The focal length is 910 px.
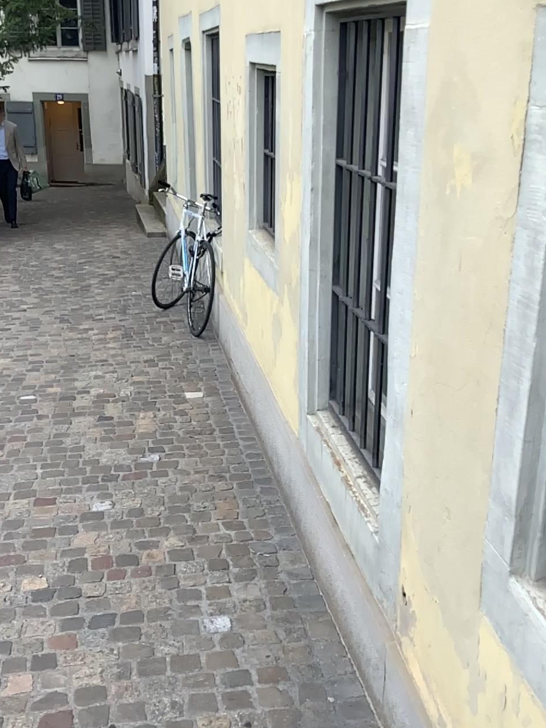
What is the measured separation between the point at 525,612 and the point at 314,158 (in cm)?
195

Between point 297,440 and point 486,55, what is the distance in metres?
2.04

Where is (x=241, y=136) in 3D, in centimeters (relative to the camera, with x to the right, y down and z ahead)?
(-17, -121, 487)

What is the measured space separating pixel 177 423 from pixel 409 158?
295cm

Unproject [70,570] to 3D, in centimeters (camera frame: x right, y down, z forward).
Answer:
(-72, 73, 317)

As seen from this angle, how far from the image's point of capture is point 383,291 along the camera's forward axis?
2200 millimetres

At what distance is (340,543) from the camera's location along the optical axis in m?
2.80

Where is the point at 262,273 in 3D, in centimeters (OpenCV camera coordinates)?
(-5, -43, 433)

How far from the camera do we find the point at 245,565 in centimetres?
317

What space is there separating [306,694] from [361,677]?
6.7 inches

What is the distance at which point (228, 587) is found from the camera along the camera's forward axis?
3.03 meters

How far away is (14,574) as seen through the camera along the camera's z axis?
10.3 ft

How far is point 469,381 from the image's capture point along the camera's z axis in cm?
171

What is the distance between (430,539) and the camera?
74.8 inches

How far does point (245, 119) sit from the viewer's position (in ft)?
15.5

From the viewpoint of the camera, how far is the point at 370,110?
243 cm
